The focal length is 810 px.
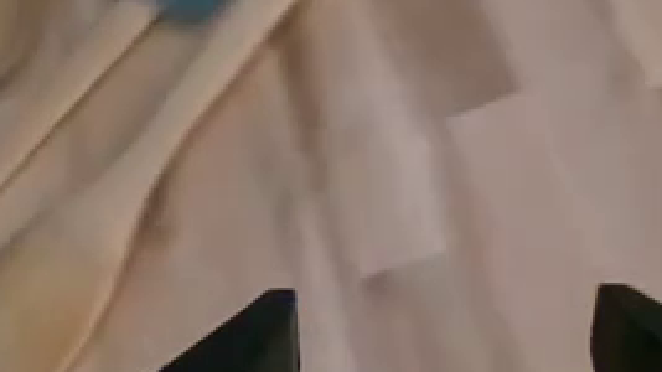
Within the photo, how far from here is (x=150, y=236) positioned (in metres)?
0.324

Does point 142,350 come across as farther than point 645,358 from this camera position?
Yes

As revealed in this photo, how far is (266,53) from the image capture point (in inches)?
13.54

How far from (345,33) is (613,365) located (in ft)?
0.840

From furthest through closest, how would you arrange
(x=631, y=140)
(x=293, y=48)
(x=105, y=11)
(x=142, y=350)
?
(x=105, y=11) → (x=293, y=48) → (x=142, y=350) → (x=631, y=140)

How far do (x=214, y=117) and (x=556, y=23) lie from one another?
0.471ft

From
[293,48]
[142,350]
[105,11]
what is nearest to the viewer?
[142,350]

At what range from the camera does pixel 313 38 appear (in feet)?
1.112

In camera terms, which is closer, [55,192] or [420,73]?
[420,73]

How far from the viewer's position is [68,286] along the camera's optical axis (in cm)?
31.5

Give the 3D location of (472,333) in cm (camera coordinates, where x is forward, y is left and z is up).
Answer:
(26.6, -4.8, -4.9)

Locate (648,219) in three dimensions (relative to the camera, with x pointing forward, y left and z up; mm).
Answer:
(262, -106, -11)

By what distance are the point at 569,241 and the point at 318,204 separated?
9.4 cm

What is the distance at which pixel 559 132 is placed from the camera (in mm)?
286

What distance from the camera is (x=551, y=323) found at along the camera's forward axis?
25.9cm

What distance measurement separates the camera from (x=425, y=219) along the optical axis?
0.289 metres

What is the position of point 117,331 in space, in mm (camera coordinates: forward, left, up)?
(311, 80, -55)

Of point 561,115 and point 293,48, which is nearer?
point 561,115

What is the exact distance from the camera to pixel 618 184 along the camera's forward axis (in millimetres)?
271

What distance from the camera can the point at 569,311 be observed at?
0.259 meters

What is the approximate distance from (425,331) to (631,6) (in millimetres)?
145

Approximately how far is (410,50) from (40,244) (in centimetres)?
16.5

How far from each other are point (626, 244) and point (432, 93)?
9.4cm
